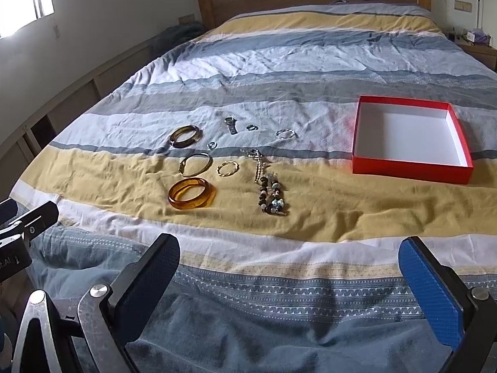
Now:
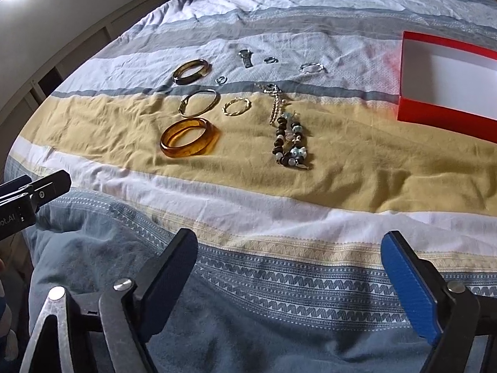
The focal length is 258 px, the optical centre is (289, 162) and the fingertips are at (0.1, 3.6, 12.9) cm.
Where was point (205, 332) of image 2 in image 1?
[218, 332]
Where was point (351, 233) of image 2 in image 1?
[318, 257]
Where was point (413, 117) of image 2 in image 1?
[365, 170]
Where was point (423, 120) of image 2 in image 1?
[373, 171]
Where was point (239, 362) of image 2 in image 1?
[244, 350]
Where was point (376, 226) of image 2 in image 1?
[336, 251]
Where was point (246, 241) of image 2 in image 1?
[244, 266]
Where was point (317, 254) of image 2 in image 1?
[295, 272]
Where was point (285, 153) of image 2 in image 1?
[267, 204]
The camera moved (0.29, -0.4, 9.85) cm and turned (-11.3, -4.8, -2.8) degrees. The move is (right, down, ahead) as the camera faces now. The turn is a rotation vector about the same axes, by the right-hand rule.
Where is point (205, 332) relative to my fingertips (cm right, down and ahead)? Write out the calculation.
In image 1: (218, 332)
Lens distortion: noticeable, but triangulation still works here
Corrected for the turn = (218, 332) rotated by (11.3, 4.8, 2.8) degrees = (240, 262)
Shift in y = 262 - 332 = -70 px
Pixels from centre = 262 - 162 = 100 px
Depth = (focal length * move down - pixels from centre * move ahead) / shift = (258 * (-0.4) - 100 * 9.85) / (-70) = (-103.2 - 985) / (-70) = -1088.2 / (-70) = 15.5 cm
Right of the camera: about -6.3 cm
Down from the camera: about 12.6 cm
From the fingertips = (right, down, depth) - fingertips = (-6.3, 12.6, 15.5) - (0.1, 3.6, 12.9) = (-6.4, 9.0, 2.6) cm
Between the fingers? no
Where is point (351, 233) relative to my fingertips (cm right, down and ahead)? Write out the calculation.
In image 1: (318, 257)
Lens distortion: too large to triangulate
Estimated depth: about 20.3 cm
Right of the camera: about 5.0 cm
Down from the camera: about 5.8 cm
From the fingertips = (right, down, depth) - fingertips = (5.0, 5.8, 20.3) - (0.1, 3.6, 12.9) = (4.9, 2.2, 7.4) cm
Between the fingers? no
